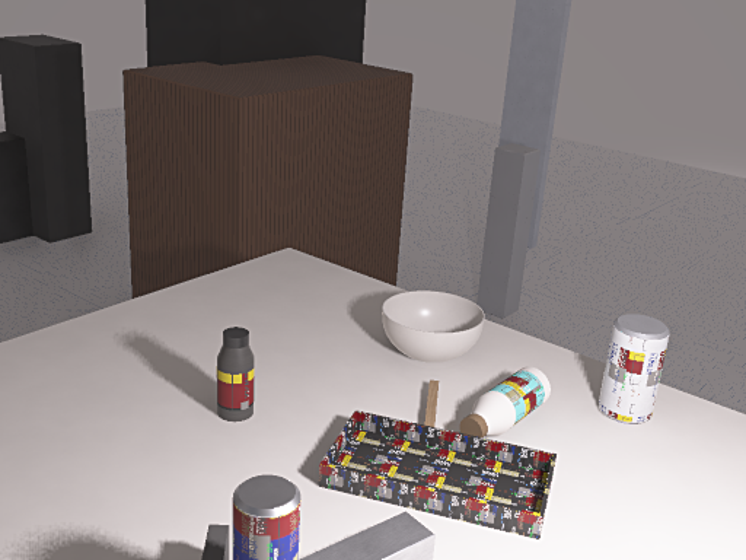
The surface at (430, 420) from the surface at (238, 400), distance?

~23 cm

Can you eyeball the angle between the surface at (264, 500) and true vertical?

~90°

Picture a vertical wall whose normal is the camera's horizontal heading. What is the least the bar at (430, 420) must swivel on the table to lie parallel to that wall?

~84°

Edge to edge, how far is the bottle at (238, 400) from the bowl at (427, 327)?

~22 cm

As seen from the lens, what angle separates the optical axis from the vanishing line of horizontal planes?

~22°

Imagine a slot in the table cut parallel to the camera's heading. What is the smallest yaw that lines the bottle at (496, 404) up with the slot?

~37°

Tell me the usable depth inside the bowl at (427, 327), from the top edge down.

~5 cm

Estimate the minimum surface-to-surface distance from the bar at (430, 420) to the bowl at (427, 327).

~5 cm

